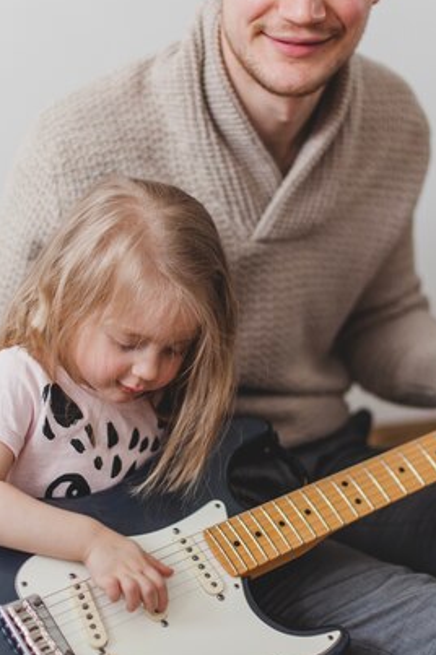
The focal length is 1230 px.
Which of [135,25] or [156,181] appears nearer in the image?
[156,181]

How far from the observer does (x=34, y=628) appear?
93cm

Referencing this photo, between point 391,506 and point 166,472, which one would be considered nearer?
point 166,472

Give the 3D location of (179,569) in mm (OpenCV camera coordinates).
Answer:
(-31, 199, 1009)

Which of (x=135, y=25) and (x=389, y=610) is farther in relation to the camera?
(x=135, y=25)

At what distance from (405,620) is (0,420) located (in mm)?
395

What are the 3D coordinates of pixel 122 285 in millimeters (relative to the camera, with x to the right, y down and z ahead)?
(-77, -34, 989)

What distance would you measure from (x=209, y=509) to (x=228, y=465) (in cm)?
5

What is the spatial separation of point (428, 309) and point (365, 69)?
30 cm

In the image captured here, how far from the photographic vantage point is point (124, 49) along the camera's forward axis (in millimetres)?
1389

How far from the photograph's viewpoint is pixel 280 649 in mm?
977

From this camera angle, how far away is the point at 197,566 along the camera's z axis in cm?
101

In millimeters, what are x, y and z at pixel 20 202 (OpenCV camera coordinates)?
(-189, -120, 1175)

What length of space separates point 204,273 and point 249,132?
0.73ft

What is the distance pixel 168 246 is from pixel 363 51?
0.58 m

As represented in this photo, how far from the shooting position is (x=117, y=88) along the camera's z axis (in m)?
1.20

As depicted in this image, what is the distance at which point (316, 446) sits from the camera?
1.31 metres

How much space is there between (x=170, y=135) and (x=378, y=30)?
39 centimetres

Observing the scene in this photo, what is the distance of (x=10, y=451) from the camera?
101 centimetres

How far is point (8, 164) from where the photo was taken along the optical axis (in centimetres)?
142

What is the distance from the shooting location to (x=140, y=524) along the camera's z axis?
103 centimetres
